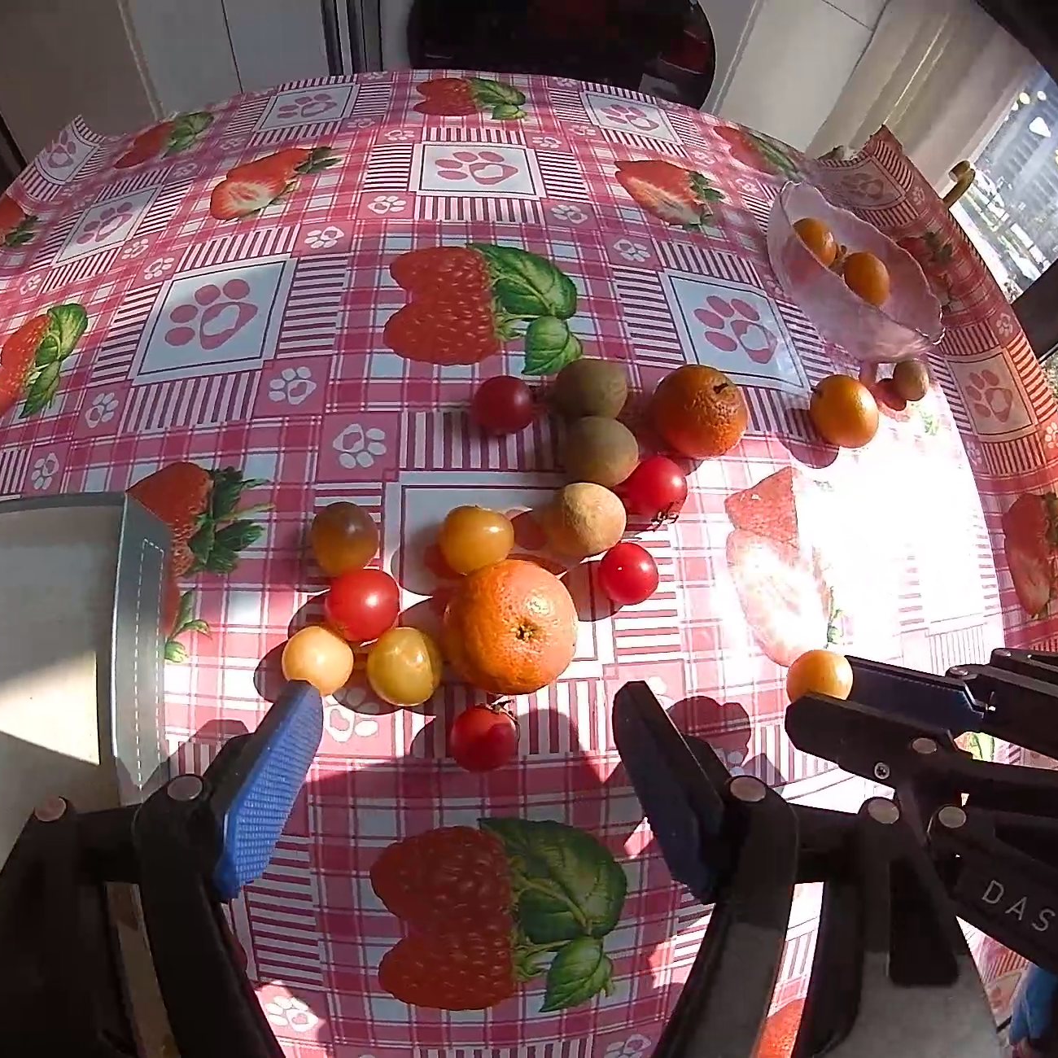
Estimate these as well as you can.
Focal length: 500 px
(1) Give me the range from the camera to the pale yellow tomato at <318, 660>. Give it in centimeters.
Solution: It's about 15 cm away.
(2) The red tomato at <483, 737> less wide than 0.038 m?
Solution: yes
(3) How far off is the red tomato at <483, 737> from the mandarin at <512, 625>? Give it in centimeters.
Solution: About 4 cm apart.
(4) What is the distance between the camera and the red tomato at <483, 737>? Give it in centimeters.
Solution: Roughly 14 cm.
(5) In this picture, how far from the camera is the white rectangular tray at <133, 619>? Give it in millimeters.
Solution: 135 mm.
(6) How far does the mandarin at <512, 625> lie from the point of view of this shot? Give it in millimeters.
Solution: Its depth is about 135 mm.
